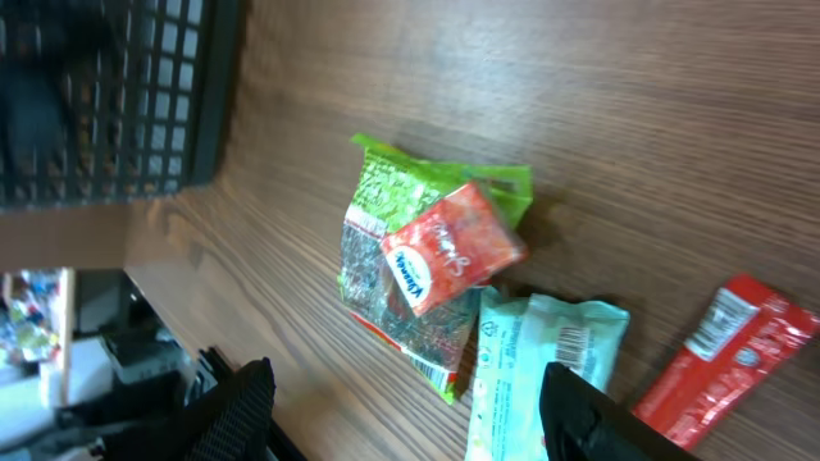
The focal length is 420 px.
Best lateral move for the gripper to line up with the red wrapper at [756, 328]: right.
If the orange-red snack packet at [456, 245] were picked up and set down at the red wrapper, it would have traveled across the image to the right.
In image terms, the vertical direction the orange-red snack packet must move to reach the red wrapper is down.
